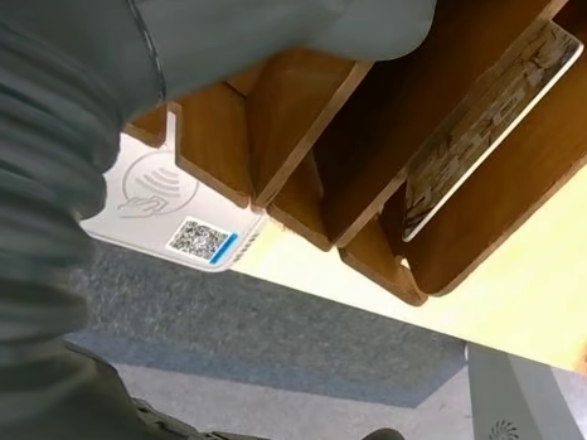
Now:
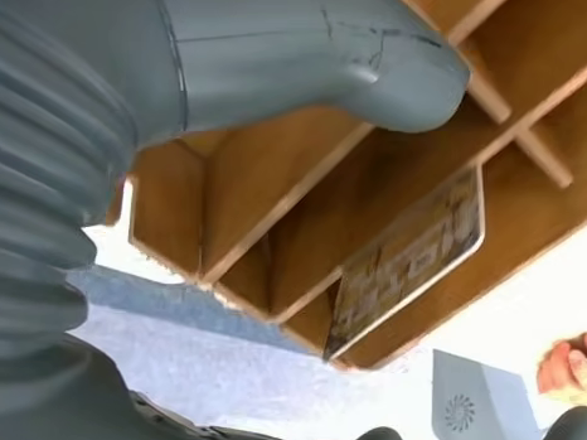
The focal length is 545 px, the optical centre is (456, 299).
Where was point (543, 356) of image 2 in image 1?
out of view
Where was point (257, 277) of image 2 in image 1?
[311, 206]
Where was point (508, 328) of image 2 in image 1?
[554, 317]
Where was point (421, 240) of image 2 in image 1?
[496, 101]
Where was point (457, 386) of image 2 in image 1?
[499, 412]
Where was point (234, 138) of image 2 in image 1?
[276, 68]
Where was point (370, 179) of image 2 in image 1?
[425, 79]
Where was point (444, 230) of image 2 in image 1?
[523, 78]
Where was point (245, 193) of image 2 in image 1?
[294, 107]
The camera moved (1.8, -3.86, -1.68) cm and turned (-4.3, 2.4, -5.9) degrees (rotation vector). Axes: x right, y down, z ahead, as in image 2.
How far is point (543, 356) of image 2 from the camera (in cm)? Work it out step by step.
Same point in image 1: out of view, so can't triangulate
Depth ≈ 57.6 cm
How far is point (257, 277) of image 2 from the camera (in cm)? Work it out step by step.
Same point in image 1: (311, 206)
Lens distortion: small
Without the rotation = (311, 206) rotated by (4.3, -2.4, 5.9) degrees = (296, 146)
Disparity in y = 146 - 277 = -131 px
Pixels from centre = 146 - 299 = -153 px
Depth = (focal length × move down - pixels from centre × move ahead) / disparity = (545 × (-3.86) - (-153) × (-1.68)) / (-131) = (-2103.7 - 257.04) / (-131) = -2360.74 / (-131) = 18.0 cm
